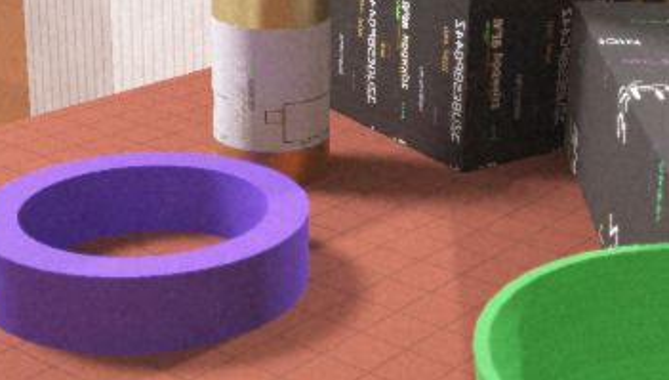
Question: how much further is the spot at pixel 551,151 than the spot at pixel 100,350 from the cam
I need it in cm. Tell me briefly.
Answer: Approximately 15.8 centimetres.

Question: What's the depth to the spot at pixel 305,369? I need it in cm. Tell me briefly.
Answer: That's 37.6 centimetres.

Question: How far is the spot at pixel 551,151 away from the spot at pixel 397,4? I need it in cm. Tell me briefly.
Answer: They're about 8.8 centimetres apart.

